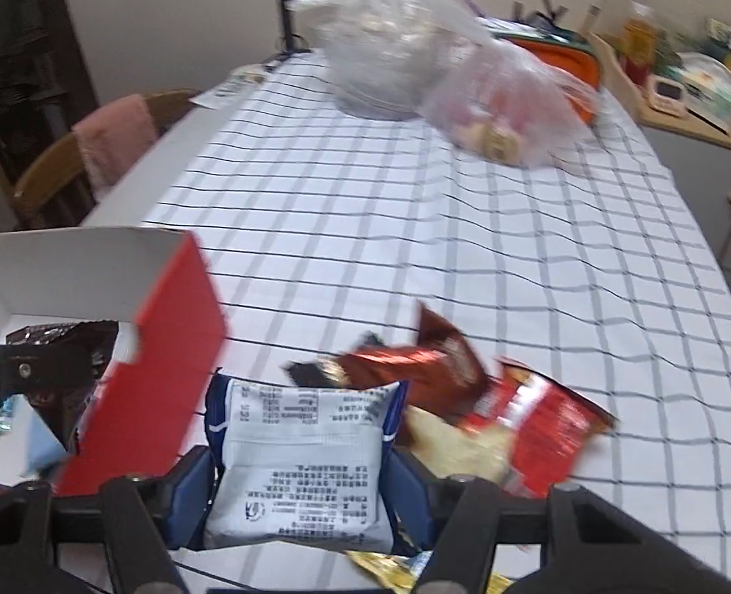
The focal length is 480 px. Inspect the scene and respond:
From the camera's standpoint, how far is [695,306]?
1.330ft

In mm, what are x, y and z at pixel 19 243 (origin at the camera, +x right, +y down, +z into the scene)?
(-314, -57, 358)

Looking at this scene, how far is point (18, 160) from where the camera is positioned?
103.57 inches

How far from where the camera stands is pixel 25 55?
2.413m

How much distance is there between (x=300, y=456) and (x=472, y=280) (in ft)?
1.073

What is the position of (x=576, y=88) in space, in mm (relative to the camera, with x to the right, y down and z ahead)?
(277, -270, 536)

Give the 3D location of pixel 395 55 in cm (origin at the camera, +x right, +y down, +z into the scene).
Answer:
(5.2, -34.7, 63.1)

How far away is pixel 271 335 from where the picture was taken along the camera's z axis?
15.59 inches

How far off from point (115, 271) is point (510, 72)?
0.493 meters

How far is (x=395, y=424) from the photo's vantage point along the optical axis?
0.467ft

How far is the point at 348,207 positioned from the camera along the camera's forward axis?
528 millimetres

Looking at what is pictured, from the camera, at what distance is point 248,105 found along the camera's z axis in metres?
0.744

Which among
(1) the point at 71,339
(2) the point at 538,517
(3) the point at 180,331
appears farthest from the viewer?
(3) the point at 180,331

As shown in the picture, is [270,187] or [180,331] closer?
[180,331]

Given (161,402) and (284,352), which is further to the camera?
(284,352)

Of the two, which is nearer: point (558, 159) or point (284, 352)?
point (284, 352)

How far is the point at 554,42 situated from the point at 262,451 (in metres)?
0.658

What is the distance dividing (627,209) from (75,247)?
1.954ft

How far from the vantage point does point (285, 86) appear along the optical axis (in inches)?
31.37

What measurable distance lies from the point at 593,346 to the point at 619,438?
0.285ft

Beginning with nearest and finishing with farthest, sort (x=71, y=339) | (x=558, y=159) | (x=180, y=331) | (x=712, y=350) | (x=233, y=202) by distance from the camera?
1. (x=71, y=339)
2. (x=180, y=331)
3. (x=712, y=350)
4. (x=233, y=202)
5. (x=558, y=159)

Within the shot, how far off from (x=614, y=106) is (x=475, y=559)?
2.933ft

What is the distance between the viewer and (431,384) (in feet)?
0.956
